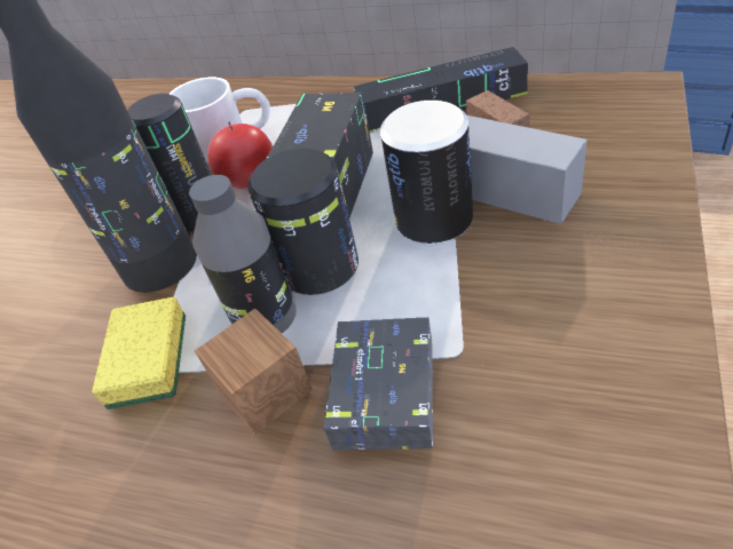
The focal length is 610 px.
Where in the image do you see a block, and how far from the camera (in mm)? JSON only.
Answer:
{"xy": [526, 168], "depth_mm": 538}

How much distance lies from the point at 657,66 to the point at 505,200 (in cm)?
54.6

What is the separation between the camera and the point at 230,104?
68.7 cm

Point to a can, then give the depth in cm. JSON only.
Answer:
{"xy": [306, 219], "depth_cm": 48.2}

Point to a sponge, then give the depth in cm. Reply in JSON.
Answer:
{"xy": [141, 353], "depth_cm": 49.5}

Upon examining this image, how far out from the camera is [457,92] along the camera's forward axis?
0.701 meters

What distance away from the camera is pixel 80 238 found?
66.6 centimetres

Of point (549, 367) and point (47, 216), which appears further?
point (47, 216)

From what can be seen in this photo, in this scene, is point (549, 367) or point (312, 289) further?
point (312, 289)

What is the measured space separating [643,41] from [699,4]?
0.504 metres

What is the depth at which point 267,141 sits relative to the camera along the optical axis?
0.653 metres

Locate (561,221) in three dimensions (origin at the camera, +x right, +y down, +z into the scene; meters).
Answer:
(0.177, -0.048, 0.557)

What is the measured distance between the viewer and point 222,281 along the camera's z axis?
0.469m

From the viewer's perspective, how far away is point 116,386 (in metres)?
0.476

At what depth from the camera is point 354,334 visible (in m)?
0.467

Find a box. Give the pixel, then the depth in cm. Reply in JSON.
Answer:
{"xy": [381, 386], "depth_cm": 43.0}

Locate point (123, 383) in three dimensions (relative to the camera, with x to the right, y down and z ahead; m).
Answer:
(-0.188, 0.085, 0.476)

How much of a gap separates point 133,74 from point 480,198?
925 mm

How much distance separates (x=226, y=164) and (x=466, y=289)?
0.285 m

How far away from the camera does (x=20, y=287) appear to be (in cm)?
62.4

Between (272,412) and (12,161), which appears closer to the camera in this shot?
(272,412)
